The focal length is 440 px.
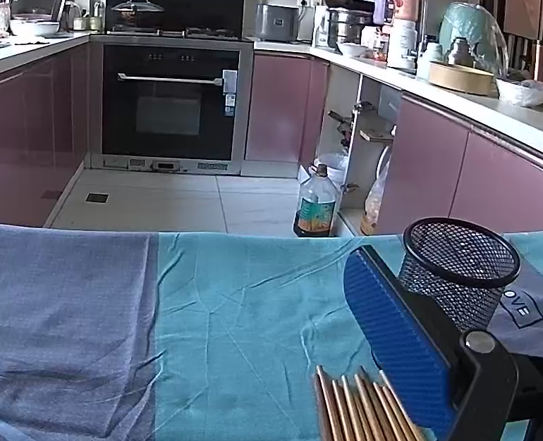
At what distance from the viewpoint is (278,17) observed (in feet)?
7.50

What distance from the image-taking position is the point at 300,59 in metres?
2.31

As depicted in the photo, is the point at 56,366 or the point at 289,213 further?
the point at 289,213

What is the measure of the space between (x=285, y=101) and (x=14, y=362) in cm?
232.6

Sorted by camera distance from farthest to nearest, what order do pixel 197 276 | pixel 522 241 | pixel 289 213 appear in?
1. pixel 289 213
2. pixel 522 241
3. pixel 197 276

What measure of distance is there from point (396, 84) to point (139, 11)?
155.9 centimetres

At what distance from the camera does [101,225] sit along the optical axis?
1.84 meters

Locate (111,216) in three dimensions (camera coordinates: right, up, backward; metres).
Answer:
(-0.736, 0.006, -1.927)

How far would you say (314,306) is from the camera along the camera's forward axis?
0.37 metres

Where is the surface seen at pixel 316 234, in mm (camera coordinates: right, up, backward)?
(205, -66, -1978)

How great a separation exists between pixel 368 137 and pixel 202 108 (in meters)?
1.02

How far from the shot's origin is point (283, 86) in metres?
2.37

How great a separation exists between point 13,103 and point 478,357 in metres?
1.36

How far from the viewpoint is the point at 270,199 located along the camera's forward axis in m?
2.35

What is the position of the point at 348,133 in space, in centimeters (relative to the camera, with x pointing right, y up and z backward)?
(36.9, 39.2, -199.3)

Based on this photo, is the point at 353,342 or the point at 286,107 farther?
the point at 286,107

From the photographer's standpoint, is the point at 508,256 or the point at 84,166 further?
the point at 84,166

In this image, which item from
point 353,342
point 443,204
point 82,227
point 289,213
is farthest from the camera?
point 289,213

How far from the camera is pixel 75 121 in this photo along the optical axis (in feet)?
6.54

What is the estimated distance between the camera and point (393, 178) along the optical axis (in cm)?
150.7

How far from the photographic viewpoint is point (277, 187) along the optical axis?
2509 millimetres

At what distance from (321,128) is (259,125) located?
383 mm

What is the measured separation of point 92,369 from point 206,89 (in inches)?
87.13
